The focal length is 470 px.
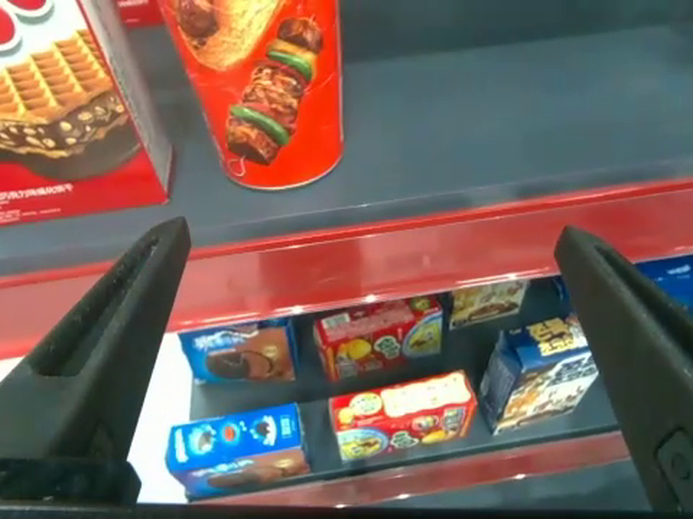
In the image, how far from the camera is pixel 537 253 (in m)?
0.229

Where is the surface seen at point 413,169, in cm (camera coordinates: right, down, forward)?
(3.3, -4.4, 23.3)

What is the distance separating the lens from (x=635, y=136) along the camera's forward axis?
9.61 inches

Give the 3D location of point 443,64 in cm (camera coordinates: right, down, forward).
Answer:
(6.1, -12.3, 29.8)

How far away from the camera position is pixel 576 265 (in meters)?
0.116

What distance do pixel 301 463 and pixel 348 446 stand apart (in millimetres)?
53

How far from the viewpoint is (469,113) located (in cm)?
26.3

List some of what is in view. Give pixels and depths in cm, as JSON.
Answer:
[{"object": "wafer box", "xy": [18, 100], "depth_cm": 17.5}, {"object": "red chip can", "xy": [270, 80], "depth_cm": 19.3}]

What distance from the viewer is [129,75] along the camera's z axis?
0.197m

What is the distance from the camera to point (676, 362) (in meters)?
0.083

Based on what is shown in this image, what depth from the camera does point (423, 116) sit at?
263 millimetres

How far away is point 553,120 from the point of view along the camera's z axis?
25.5 centimetres

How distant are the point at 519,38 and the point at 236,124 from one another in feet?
0.712

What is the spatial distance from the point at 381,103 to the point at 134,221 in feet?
0.491

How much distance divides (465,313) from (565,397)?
0.152 meters

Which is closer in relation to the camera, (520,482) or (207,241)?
(207,241)

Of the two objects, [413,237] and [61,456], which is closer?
[61,456]

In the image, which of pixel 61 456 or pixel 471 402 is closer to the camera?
pixel 61 456
